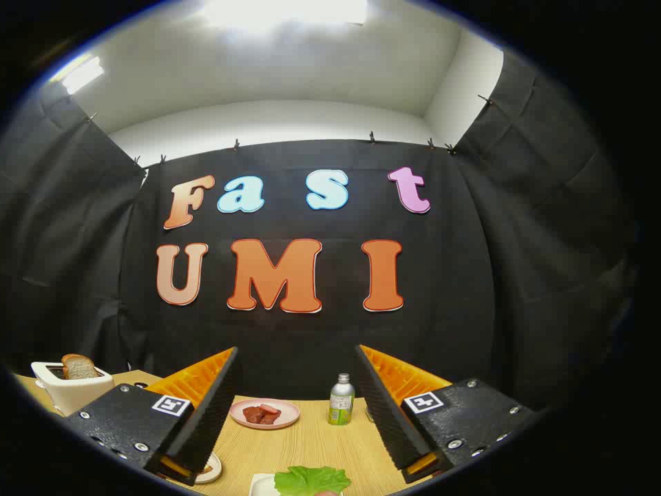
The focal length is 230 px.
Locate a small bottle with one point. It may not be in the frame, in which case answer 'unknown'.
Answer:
(341, 400)
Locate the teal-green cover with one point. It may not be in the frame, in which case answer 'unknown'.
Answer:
unknown
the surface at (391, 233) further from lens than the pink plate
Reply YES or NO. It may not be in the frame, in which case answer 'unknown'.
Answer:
YES
